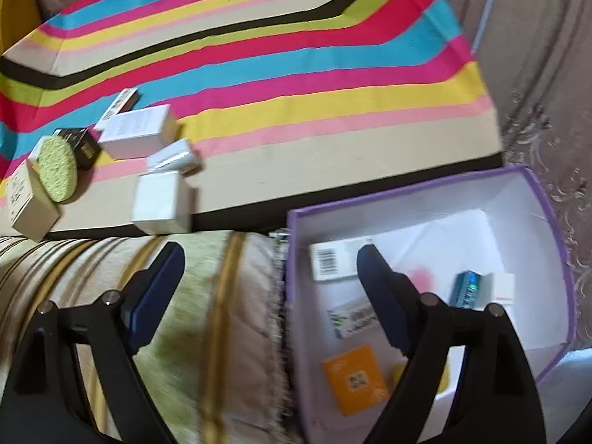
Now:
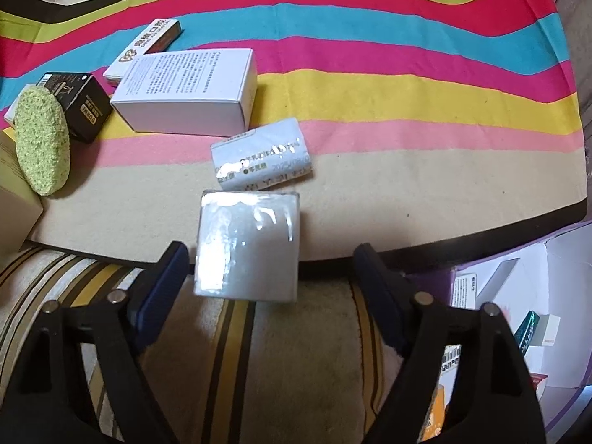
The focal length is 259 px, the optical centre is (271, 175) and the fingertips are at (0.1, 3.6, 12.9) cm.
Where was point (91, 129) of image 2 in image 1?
[88, 161]
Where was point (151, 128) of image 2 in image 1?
[122, 156]
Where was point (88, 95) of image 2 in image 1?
[85, 140]
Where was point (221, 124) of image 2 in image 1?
[152, 148]
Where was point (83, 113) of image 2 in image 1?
[83, 151]
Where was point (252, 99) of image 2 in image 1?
[173, 133]
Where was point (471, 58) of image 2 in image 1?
[350, 68]
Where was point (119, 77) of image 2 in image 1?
[102, 128]
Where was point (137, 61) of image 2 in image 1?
[112, 118]
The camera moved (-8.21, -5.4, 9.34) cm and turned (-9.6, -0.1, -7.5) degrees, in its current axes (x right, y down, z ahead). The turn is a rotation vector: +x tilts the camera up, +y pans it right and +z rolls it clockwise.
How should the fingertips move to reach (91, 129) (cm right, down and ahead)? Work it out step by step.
In image 1: (88, 161)
Lens distortion: too large to triangulate
Depth ~ 15.2 cm
Right of the camera ~ -13.1 cm
Down from the camera ~ -3.3 cm
From the fingertips = (right, down, depth) - fingertips = (-13.1, -3.3, 15.2) - (0.1, 3.6, 12.9) = (-13.2, -6.9, 2.3) cm
Is that point where the fingertips would close? no
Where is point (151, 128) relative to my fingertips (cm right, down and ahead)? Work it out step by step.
In image 1: (122, 156)
Lens distortion: too large to triangulate
Depth ~ 15.1 cm
Right of the camera ~ -7.7 cm
Down from the camera ~ -3.0 cm
From the fingertips = (right, down, depth) - fingertips = (-7.7, -3.0, 15.1) - (0.1, 3.6, 12.9) = (-7.8, -6.6, 2.2) cm
Is that point where the fingertips would close? no
